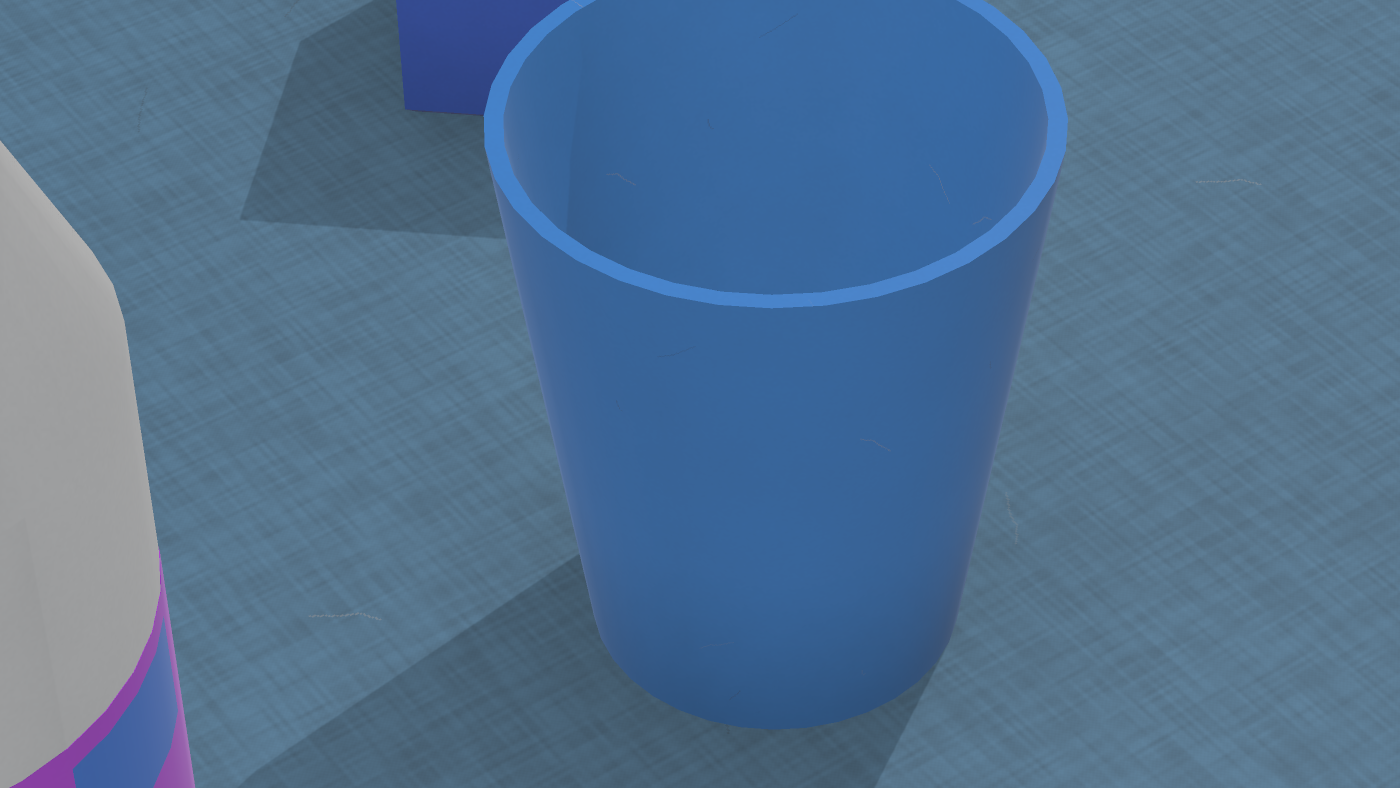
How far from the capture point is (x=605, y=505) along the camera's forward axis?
61.2cm

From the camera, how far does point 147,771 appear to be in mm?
452

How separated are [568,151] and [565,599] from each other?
8.4cm

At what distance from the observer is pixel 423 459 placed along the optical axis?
0.687 metres

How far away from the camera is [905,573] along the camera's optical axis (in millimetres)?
616

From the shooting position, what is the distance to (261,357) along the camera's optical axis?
70.8 cm

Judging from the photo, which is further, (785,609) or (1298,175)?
(1298,175)

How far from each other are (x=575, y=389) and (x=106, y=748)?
167 mm

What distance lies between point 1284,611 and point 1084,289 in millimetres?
89

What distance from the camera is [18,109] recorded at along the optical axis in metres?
0.764

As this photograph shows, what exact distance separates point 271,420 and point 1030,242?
173 millimetres

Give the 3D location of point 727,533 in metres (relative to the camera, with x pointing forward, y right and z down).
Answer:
(0.599, 0.004, 0.022)

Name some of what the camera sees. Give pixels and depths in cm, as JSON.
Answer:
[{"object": "cup", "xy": [779, 419], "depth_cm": 57.7}]

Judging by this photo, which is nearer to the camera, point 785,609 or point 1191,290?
point 785,609

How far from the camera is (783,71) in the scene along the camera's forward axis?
0.634m

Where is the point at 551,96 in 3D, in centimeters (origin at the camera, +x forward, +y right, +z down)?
(61.3, -2.4, -4.7)

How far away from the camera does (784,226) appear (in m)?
0.651

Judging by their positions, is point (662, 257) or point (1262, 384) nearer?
point (662, 257)
